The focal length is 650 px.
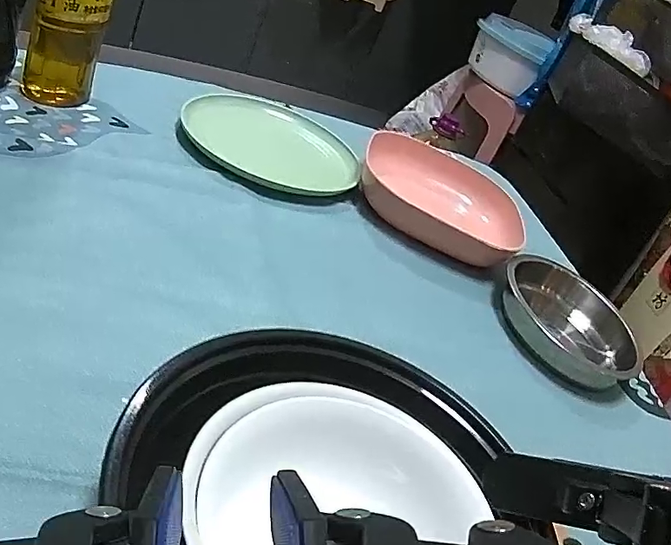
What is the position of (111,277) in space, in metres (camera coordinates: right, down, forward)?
(-0.112, 0.002, 0.316)

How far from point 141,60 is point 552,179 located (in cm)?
114.8

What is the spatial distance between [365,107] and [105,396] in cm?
184.1

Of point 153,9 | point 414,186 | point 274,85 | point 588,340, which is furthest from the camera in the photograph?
point 274,85

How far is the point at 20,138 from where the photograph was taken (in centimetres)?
38.3

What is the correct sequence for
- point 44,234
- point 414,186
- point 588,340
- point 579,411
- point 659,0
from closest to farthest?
point 44,234 < point 579,411 < point 588,340 < point 414,186 < point 659,0

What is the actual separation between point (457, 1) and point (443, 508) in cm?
186.2

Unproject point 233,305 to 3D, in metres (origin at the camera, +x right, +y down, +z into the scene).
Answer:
(-0.053, 0.017, 0.338)

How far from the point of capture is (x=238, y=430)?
0.20 meters

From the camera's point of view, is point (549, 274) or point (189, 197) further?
point (549, 274)

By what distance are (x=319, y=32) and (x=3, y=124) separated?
1539mm

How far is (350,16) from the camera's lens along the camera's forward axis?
178.8 centimetres

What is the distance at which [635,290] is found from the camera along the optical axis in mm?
1233

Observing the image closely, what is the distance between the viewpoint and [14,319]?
26.7 cm

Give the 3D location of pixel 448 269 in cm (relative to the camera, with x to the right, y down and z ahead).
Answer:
(8.2, -0.3, 47.0)

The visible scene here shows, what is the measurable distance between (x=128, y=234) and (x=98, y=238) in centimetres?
1.9

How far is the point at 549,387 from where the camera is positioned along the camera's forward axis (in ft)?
1.33

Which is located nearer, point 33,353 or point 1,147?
point 33,353

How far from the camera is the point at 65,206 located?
1.137 feet

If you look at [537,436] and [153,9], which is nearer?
[537,436]

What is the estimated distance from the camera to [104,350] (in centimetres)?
27.7

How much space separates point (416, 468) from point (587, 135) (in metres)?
1.12

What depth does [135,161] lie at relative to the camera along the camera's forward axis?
41.2 centimetres
